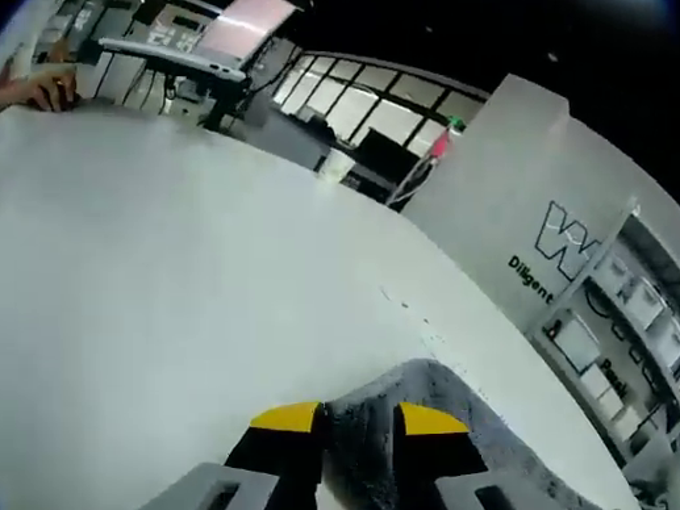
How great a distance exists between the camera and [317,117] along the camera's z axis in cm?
255.0

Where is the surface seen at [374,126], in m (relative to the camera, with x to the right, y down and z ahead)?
(0.513, -2.011, 4.000)

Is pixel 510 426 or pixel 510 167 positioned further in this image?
pixel 510 167

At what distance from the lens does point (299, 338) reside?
0.588ft

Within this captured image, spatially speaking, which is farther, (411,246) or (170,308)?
(411,246)

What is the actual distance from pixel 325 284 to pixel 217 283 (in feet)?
0.362

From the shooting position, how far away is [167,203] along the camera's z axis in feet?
0.701

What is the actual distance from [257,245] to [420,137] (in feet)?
12.306

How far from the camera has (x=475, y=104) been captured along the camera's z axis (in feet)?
9.592

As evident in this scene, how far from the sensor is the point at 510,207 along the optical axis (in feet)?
7.051

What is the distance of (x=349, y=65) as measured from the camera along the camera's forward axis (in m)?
4.610

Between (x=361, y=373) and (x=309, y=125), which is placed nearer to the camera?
(x=361, y=373)

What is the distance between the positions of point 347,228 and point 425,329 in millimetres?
216

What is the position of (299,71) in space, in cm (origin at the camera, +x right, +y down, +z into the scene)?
(-100.8, -443.4, 559.1)

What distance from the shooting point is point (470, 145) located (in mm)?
2344

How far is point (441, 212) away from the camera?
2532mm

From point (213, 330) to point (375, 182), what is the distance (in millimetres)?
2500

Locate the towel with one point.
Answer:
(480,412)
